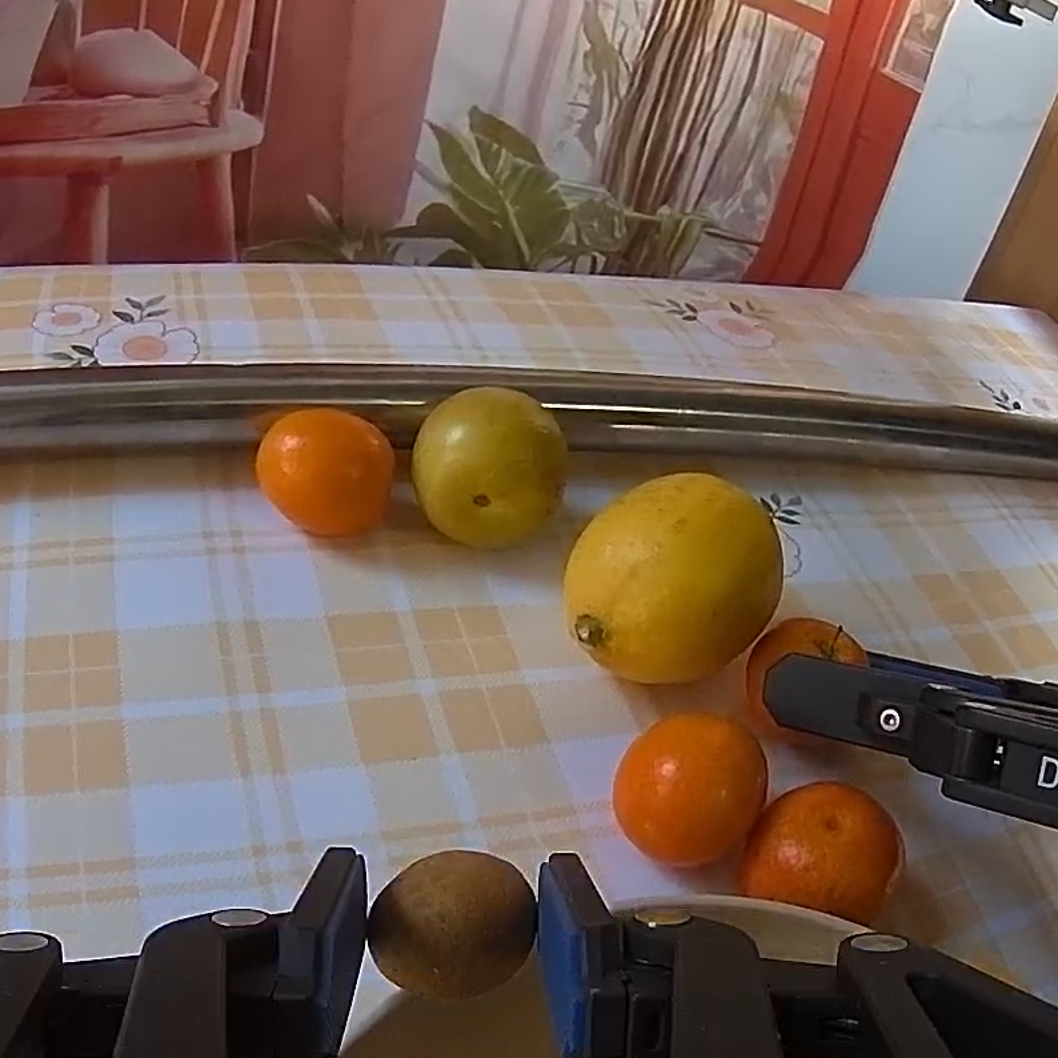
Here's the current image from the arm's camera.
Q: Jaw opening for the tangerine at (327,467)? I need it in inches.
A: Around 1.5 in across.
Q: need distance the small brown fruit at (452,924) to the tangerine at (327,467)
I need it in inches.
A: Straight line: 6.8 in.
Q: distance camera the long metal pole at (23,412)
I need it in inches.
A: Maybe 10.8 in.
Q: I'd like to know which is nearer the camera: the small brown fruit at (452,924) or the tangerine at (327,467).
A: The small brown fruit, it seems.
